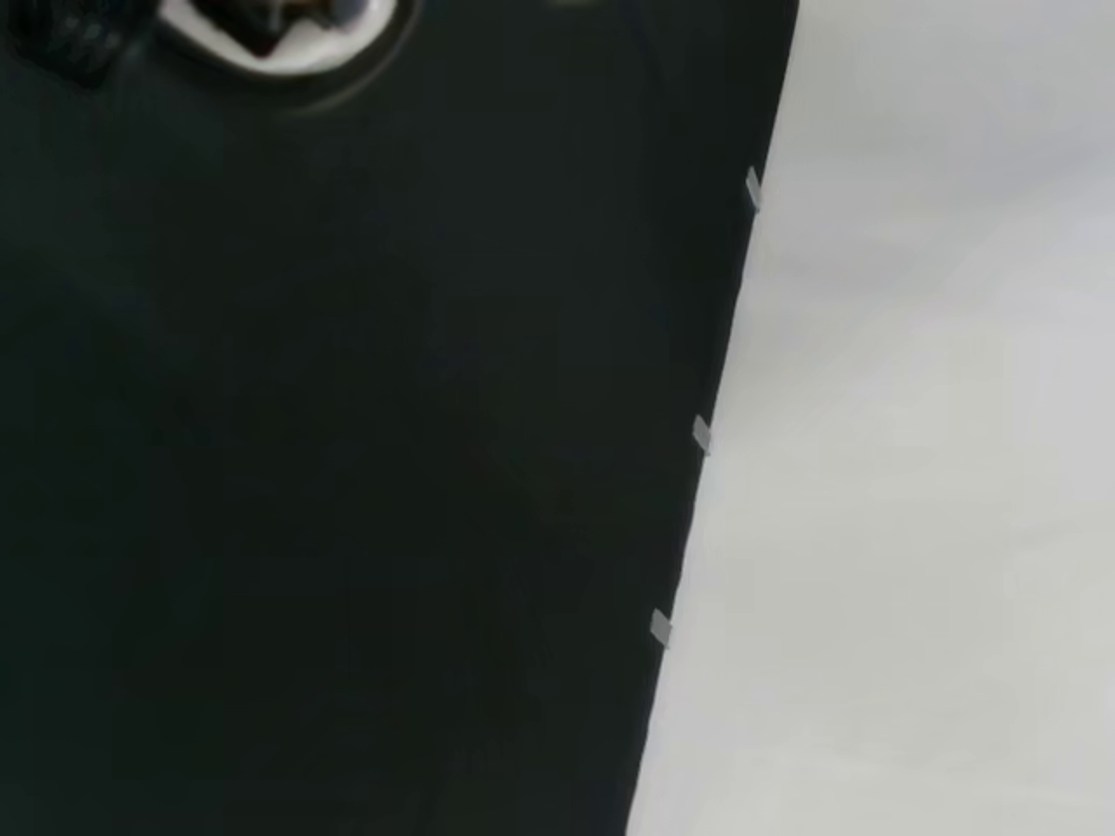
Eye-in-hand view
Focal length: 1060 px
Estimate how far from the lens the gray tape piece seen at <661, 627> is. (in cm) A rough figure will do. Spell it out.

Eighty-two centimetres

